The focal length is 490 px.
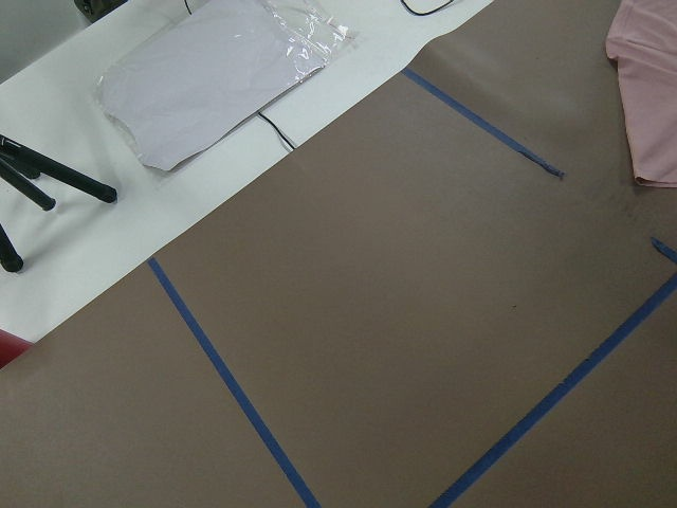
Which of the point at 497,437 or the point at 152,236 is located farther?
the point at 152,236

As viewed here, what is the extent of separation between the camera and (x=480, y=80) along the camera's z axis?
61.0 cm

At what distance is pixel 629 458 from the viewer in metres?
0.40

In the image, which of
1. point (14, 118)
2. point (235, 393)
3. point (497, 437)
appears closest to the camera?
point (497, 437)

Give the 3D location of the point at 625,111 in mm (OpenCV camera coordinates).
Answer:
(322, -163, 551)

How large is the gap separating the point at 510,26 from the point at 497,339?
0.42 meters

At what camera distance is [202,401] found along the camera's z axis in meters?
0.49

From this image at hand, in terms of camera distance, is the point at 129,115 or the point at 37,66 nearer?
the point at 129,115

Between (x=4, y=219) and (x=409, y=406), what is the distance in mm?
729

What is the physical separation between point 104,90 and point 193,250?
0.50m

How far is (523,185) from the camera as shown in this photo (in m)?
0.53

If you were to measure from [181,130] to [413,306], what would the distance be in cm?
52.7

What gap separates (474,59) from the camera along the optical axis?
2.059 ft

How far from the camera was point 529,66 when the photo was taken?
606 millimetres

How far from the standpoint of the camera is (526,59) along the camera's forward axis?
612mm

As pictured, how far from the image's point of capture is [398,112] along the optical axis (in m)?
0.61

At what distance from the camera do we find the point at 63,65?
95.9 cm

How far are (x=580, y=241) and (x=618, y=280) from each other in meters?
0.05

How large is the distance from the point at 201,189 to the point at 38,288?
27.7 centimetres

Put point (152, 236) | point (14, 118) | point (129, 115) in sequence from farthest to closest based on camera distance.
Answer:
point (14, 118) → point (129, 115) → point (152, 236)

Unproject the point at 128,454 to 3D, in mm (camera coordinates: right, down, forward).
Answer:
(-205, 193, 480)

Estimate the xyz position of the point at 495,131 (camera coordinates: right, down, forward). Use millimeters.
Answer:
(182, -145, 571)

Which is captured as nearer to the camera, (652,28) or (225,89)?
(652,28)
